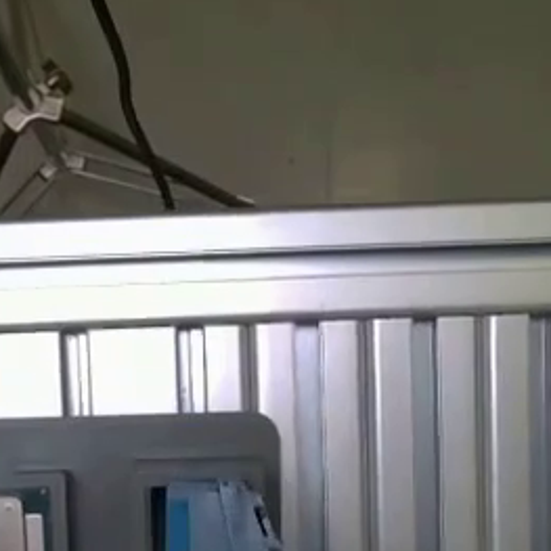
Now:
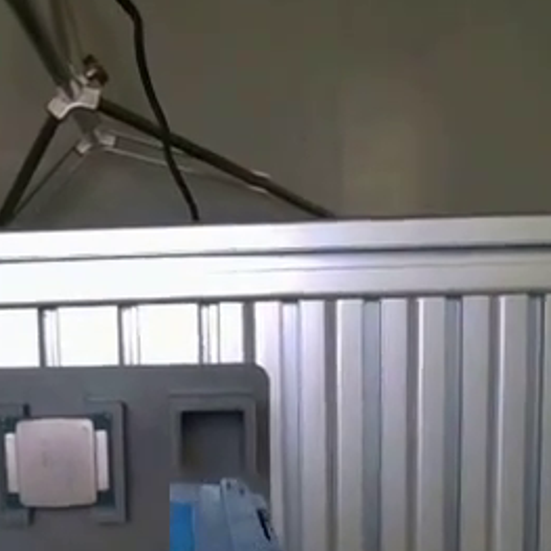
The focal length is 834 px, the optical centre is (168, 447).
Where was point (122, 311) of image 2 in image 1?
[66, 339]
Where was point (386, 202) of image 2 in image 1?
hidden
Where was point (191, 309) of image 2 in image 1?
[165, 335]
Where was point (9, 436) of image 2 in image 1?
out of view
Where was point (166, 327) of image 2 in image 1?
[128, 363]
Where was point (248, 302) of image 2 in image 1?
[246, 325]
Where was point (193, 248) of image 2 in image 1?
[167, 249]
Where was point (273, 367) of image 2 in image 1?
[284, 418]
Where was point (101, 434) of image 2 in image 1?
[34, 520]
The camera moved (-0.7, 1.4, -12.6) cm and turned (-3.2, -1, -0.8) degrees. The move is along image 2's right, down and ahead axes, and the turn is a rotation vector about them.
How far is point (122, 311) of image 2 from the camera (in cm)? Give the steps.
In image 1: (66, 339)
Lens distortion: small
With the camera's turn undone = (66, 339) rotated by (3.2, 1, 0.8) degrees = (82, 290)
Shift in x = 82 − 122 = -40 px
Pixels from centre = 82 − 168 = -86 px
Depth = (focal length × move right − pixels from centre × move ahead) / shift = (834 × (-0.7) − (-86) × (-12.6)) / (-40) = (-583.8 − 1083.6) / (-40) = -1667.4 / (-40) = 41.7 cm
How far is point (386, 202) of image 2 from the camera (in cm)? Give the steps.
In image 1: hidden, so can't triangulate
Depth by eye ≈ 117.1 cm
